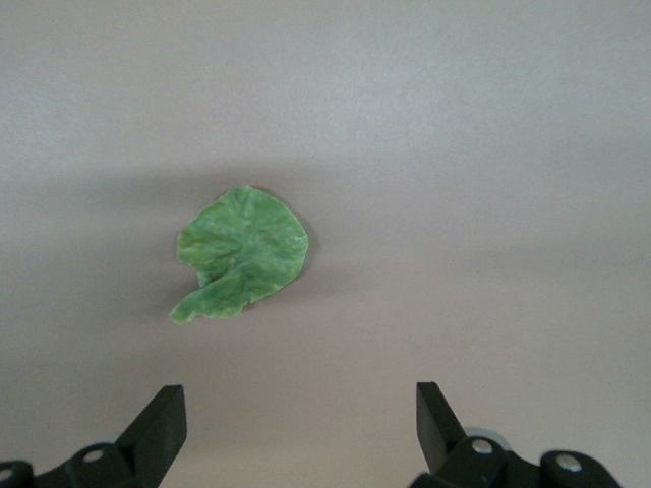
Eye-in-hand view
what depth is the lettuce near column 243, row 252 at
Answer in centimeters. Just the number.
36.7
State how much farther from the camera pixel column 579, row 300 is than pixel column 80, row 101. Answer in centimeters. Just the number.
7.1
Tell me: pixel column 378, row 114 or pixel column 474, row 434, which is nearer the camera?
pixel column 378, row 114
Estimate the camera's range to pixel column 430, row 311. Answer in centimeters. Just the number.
39.4
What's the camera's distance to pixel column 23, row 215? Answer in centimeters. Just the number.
34.9
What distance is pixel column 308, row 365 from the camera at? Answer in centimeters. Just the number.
40.2
